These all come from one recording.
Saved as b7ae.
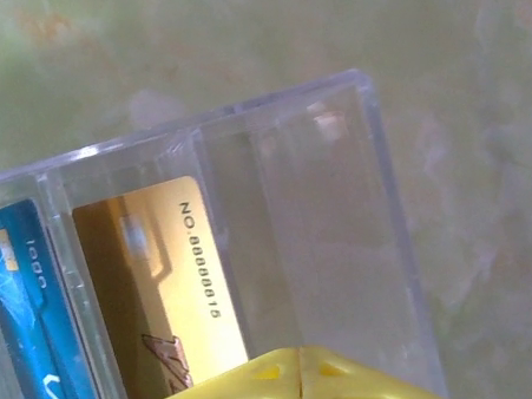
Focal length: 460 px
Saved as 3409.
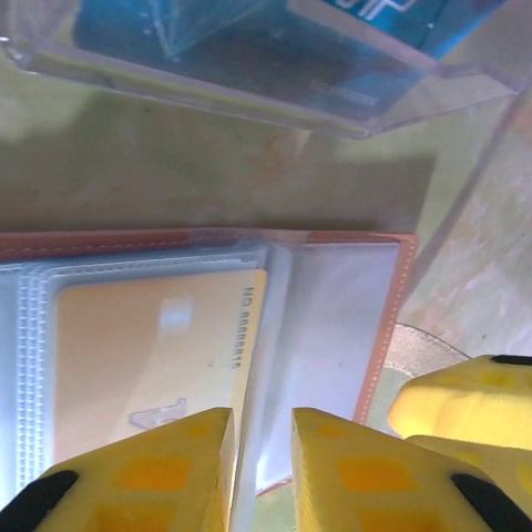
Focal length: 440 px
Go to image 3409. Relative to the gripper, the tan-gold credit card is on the left.
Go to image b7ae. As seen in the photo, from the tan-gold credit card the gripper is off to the right.
